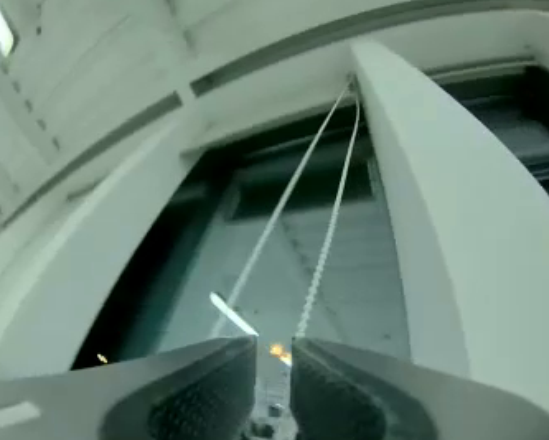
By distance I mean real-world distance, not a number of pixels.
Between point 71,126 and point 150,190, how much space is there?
1710 mm

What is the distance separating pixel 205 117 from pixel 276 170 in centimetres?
47.1

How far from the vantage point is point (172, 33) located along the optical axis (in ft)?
3.688

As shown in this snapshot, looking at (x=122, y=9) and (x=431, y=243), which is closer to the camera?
(x=431, y=243)

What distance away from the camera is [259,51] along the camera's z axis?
1133 millimetres

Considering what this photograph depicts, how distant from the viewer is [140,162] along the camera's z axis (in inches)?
32.81

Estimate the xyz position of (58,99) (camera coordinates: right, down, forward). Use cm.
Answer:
(-180.5, -99.9, 156.6)

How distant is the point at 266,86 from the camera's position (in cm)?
107.6

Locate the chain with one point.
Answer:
[325, 248]

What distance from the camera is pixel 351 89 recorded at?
97.3 cm

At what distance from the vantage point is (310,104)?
99.6 centimetres

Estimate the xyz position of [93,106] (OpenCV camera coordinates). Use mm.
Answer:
(-1403, -876, 1574)

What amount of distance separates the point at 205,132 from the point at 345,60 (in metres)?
0.746

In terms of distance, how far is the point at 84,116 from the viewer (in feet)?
5.399

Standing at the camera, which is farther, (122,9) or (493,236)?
(122,9)

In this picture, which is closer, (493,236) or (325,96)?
(493,236)

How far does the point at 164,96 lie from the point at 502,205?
5.143 feet

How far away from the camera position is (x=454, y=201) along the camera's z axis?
0.151m
